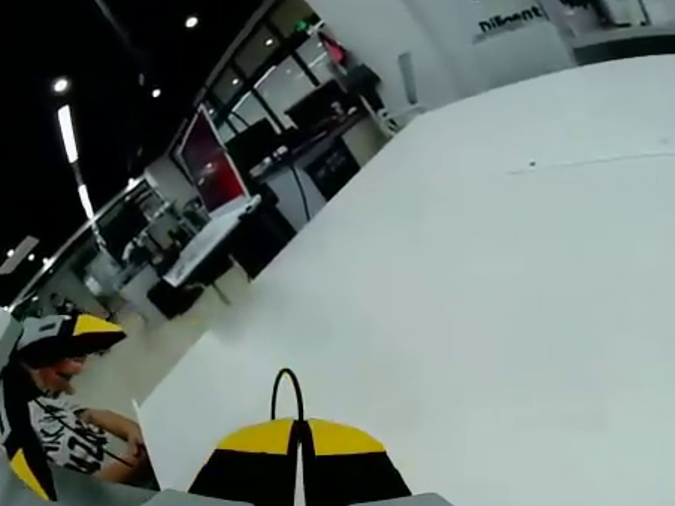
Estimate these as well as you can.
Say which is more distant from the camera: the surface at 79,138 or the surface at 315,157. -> The surface at 79,138 is further away.
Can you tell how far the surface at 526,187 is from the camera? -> Close to 34.0 cm.
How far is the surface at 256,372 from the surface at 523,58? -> Just about 121.4 cm.
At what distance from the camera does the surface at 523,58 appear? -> It's roughly 81.0 cm from the lens.
